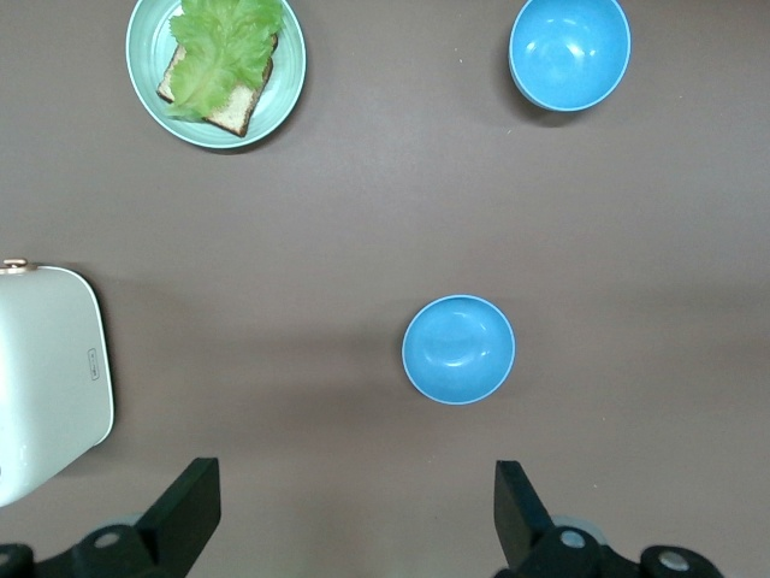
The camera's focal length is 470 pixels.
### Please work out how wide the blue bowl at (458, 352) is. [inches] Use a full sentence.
The physical width of the blue bowl at (458, 352) comes out to 5.3 inches.

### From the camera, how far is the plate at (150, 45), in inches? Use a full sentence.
The picture puts the plate at (150, 45) at a depth of 21.1 inches.

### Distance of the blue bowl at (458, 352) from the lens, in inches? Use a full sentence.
The blue bowl at (458, 352) has a depth from the camera of 23.5 inches.

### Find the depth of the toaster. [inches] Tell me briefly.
The toaster appears at a camera distance of 19.2 inches.

